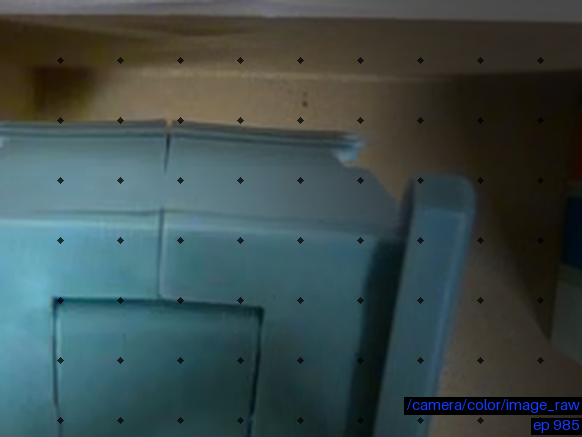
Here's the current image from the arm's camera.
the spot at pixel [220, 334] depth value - 2.7 in
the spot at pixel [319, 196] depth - 2.9 in
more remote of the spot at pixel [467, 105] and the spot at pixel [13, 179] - the spot at pixel [467, 105]
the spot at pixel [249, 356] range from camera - 2.7 in
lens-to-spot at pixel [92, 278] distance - 2.5 in
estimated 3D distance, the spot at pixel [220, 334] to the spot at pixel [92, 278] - 0.5 in
